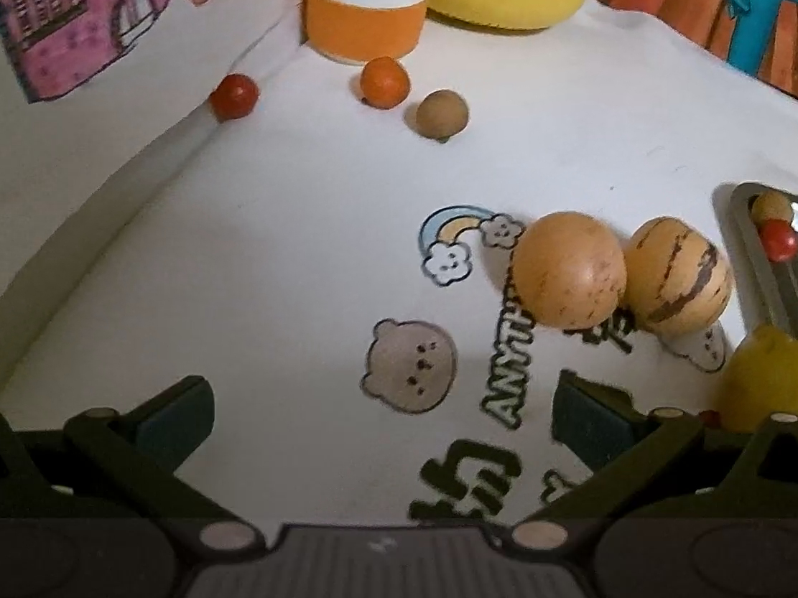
Along the camera's viewing axis, the brown ball at (567, 268) is 7.4in out.
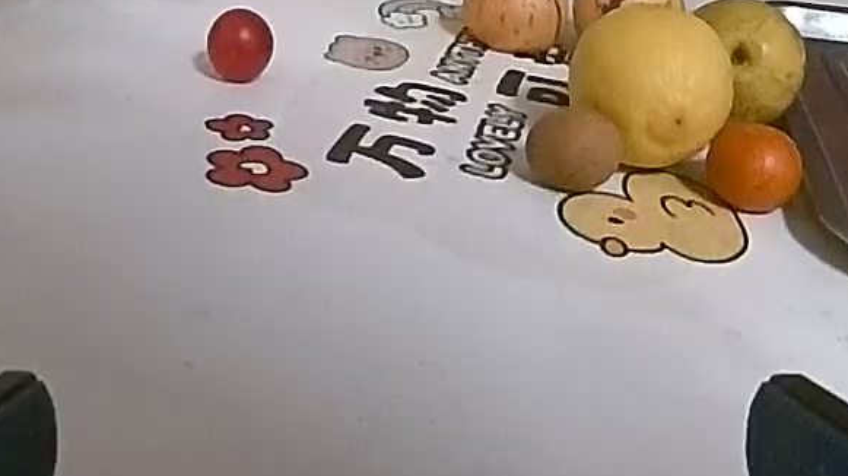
Along the camera's viewing axis, the big yellow fruit at (654, 73) is 13.7in out.
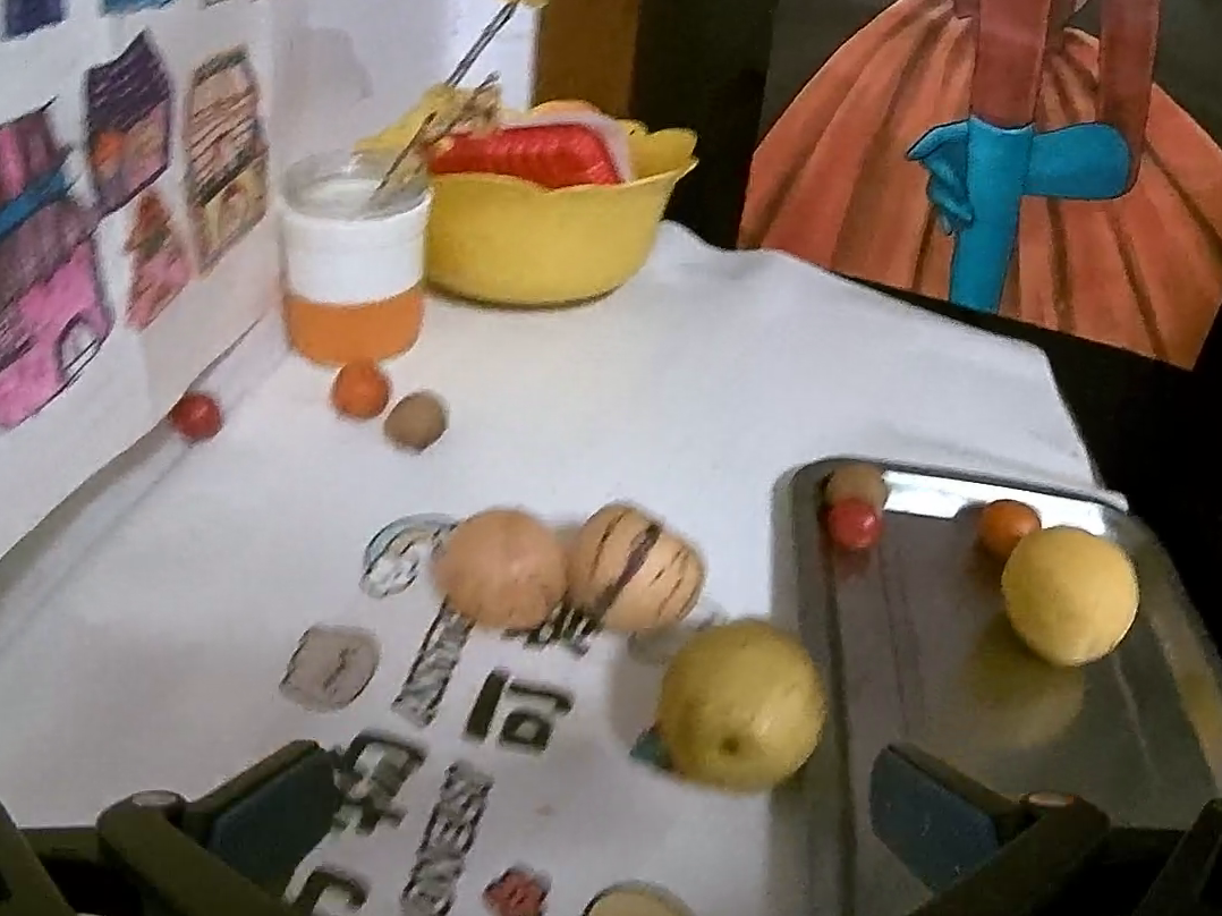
Along the camera's viewing axis, the red fruit at (855, 524) is 14.4in out.
